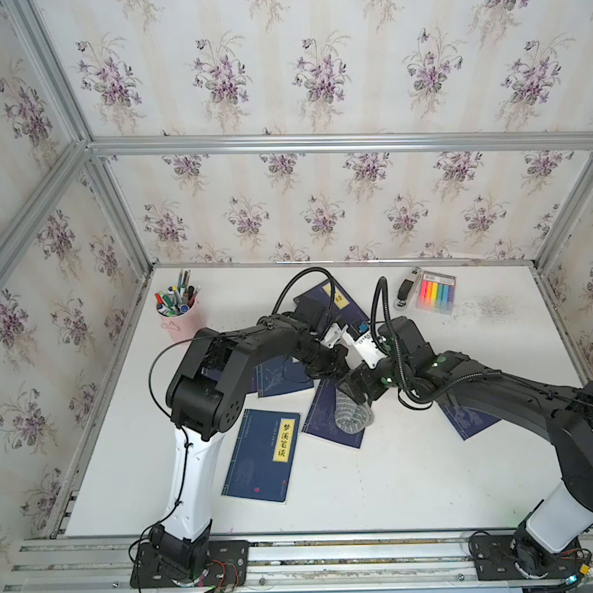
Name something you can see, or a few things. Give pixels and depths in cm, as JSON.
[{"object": "blue book", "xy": [259, 467], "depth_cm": 85.3}, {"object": "pink pen cup", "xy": [180, 308], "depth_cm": 98.7}, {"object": "clear box of highlighters", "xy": [436, 291], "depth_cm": 116.3}, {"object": "grey black stapler", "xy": [405, 291], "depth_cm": 110.4}]
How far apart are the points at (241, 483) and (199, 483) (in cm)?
24.6
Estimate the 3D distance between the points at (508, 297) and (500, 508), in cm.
56.5
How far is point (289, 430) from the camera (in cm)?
89.8
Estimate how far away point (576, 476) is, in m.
0.478
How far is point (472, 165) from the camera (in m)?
1.067
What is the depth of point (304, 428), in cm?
90.3
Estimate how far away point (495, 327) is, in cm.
110.7
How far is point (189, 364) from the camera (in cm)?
58.9
